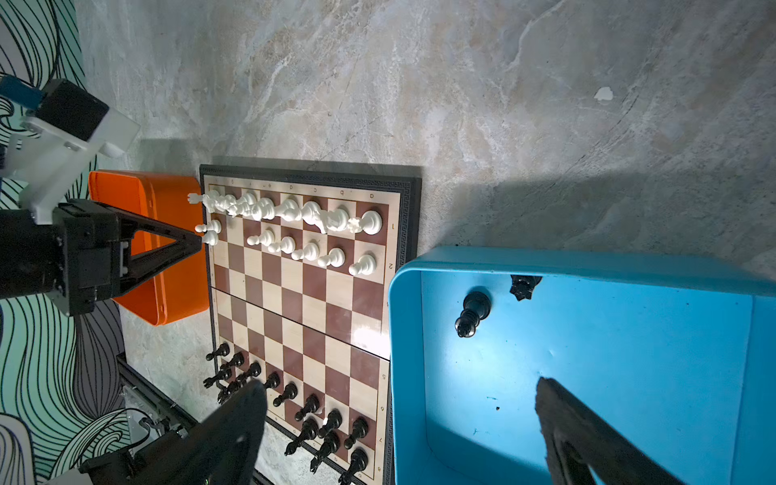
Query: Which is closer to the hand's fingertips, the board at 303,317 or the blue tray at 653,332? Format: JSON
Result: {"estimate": "blue tray"}
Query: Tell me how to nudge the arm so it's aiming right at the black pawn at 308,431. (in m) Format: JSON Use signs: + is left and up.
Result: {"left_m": 0.093, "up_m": -0.211}
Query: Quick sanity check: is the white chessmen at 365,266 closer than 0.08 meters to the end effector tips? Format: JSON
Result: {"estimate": false}
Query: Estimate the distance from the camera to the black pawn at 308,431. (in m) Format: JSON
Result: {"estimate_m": 0.287}
